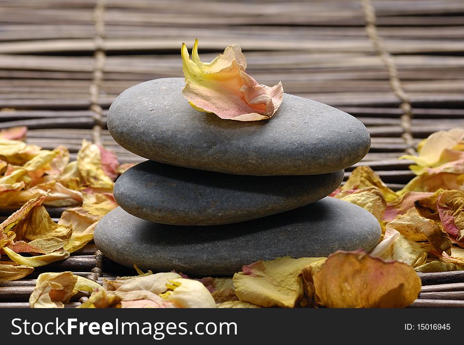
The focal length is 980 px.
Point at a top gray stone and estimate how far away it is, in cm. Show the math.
Position in the image: (236, 141)
Opposite edges: (107, 120), (367, 147)
Span in the image = √((367 − 107)² + (147 − 120)²) = 261 px
True span ≈ 9.3 cm
Depth = focal length × true span ÷ span in the image = 980 × 9.3 ÷ 261 = 34.9 cm
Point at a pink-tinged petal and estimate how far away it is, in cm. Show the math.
Position in the image: (227, 86)
Opposite edges: (183, 66), (277, 108)
Span in the image = √((277 − 183)² + (108 − 66)²) = 103 px
True span ≈ 3.7 cm
Depth = focal length × true span ÷ span in the image = 980 × 3.7 ÷ 103 = 35.2 cm
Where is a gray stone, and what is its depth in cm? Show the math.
Position in the image: (235, 239)
Opposite edges: (98, 247), (379, 228)
Span in the image = √((379 − 98)² + (247 − 228)²) = 282 px
True span ≈ 10.4 cm
Depth = focal length × true span ÷ span in the image = 980 × 10.4 ÷ 282 = 36.1 cm
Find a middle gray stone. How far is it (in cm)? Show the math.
Position in the image: (213, 193)
Opposite edges: (114, 193), (338, 185)
Span in the image = √((338 − 114)² + (193 − 185)²) = 224 px
True span ≈ 8.2 cm
Depth = focal length × true span ÷ span in the image = 980 × 8.2 ÷ 224 = 35.9 cm
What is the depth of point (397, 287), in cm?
31.0
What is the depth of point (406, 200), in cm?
41.4
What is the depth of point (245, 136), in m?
0.34
